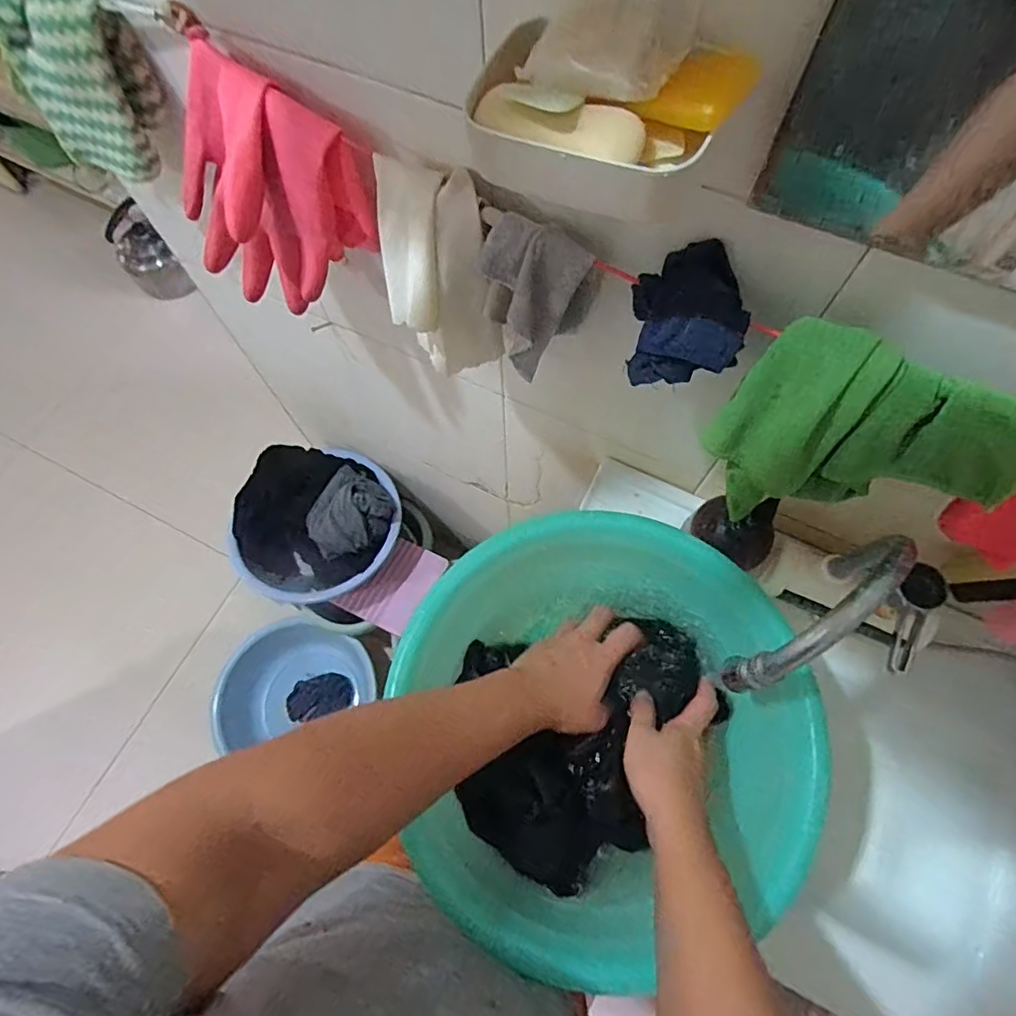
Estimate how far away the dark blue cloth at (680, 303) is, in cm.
37.5
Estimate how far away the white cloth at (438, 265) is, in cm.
44.1
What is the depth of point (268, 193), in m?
0.414
